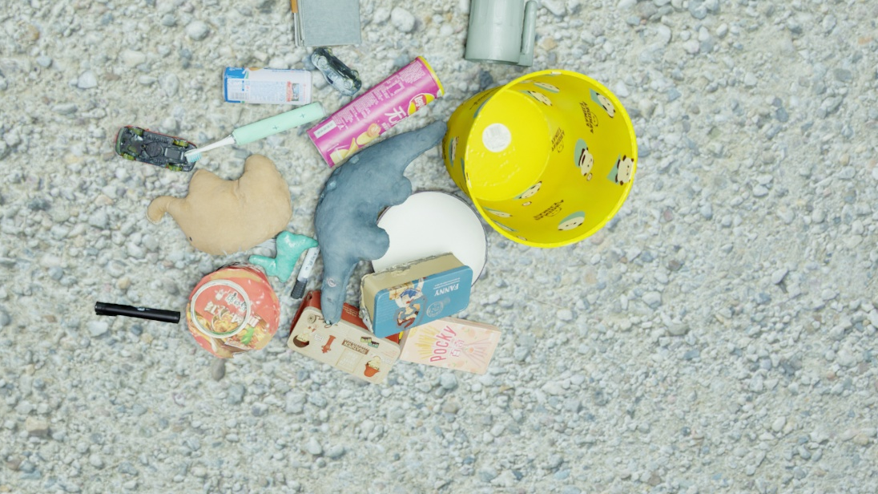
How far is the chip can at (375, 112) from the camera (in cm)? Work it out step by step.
Edge pixels: (318, 151), (435, 73)
Actual size across the view ≈ 21.6 cm
Size in the image = √((435 - 318)² + (151 - 73)²) = 141 px
Focal length ≈ 740 px
Distance = focal length × actual size / size in the image = 740 × 21.6 / 141 = 113.4 cm
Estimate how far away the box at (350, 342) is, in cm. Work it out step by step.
Edge pixels: (295, 314), (397, 360)
Actual size across the view ≈ 18.0 cm
Size in the image = √((397 - 295)² + (360 - 314)²) = 112 px
Distance = focal length × actual size / size in the image = 740 × 18.0 / 112 = 118.9 cm
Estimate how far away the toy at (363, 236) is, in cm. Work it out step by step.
Edge pixels: (427, 124), (329, 324)
Actual size across the view ≈ 34.0 cm
Size in the image = √((427 - 329)² + (324 - 124)²) = 223 px
Distance = focal length × actual size / size in the image = 740 × 34.0 / 223 = 112.8 cm
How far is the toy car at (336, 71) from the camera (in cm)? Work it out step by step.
Edge pixels: (312, 53), (358, 90)
Actual size across the view ≈ 9.1 cm
Size in the image = √((358 - 312)² + (90 - 53)²) = 59 px
Distance = focal length × actual size / size in the image = 740 × 9.1 / 59 = 114.1 cm
